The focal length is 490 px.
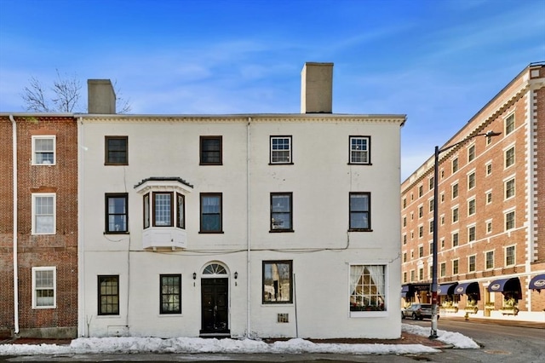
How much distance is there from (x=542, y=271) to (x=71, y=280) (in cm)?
3507

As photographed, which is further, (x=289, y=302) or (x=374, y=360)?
(x=289, y=302)

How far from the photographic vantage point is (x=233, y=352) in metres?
19.0

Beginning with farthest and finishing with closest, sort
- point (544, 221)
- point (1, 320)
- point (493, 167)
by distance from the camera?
point (493, 167) → point (544, 221) → point (1, 320)

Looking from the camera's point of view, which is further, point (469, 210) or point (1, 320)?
point (469, 210)

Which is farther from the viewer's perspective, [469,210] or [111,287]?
[469,210]

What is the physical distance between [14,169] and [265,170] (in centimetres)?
1152

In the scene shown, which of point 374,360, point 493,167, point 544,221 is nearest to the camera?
point 374,360

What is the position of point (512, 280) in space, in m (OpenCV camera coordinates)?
(21.01, 8.69, 42.91)

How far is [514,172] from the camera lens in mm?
44500

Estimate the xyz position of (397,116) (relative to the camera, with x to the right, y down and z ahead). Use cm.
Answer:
(582, -304, 2283)

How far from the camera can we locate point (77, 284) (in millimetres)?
22156

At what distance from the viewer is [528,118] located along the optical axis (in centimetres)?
4191

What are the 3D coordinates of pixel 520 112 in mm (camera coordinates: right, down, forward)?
(22117, -6108, 43625)

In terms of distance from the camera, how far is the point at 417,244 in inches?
2945

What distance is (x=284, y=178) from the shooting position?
22781 mm

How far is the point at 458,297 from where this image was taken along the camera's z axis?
56.9m

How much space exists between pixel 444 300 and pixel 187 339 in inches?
1921

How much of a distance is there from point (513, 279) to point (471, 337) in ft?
68.4

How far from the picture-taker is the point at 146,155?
74.5 ft

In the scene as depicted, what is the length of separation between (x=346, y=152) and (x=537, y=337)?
14.1 metres

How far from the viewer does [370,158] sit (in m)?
23.0

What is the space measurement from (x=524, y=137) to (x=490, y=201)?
32.1 feet
